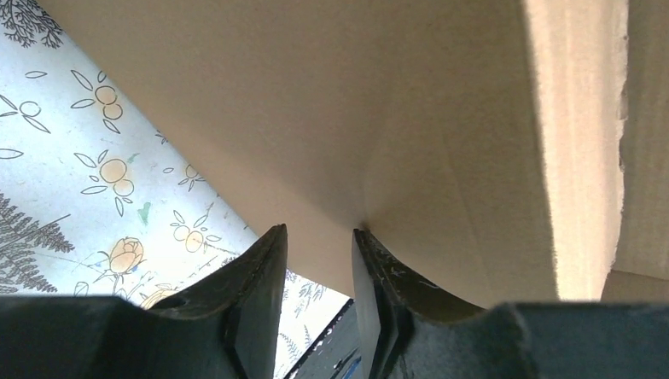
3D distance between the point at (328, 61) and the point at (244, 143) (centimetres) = 7.4
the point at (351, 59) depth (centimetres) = 9.0
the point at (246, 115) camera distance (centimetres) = 13.9
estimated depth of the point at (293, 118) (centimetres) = 12.2
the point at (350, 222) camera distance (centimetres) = 15.5
